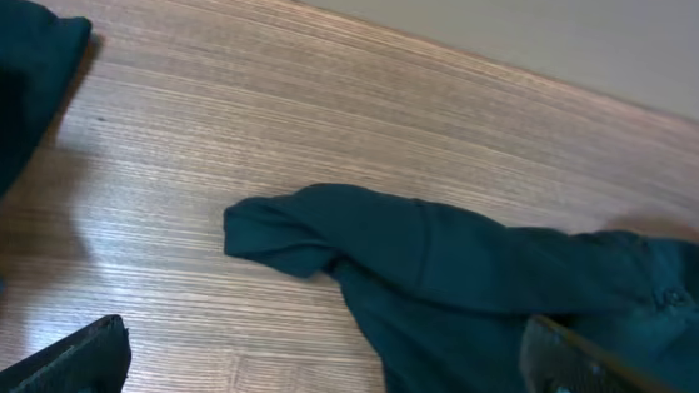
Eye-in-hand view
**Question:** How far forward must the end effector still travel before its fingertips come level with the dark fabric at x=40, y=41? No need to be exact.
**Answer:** About 21 centimeters.

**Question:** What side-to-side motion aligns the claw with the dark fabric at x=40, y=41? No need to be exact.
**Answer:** Left 19 centimeters.

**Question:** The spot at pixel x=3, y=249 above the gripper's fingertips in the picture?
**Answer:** Yes.

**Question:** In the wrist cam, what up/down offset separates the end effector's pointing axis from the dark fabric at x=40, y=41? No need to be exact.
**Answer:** Up 4 centimeters.

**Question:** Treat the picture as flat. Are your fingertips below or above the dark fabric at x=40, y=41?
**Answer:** Below.

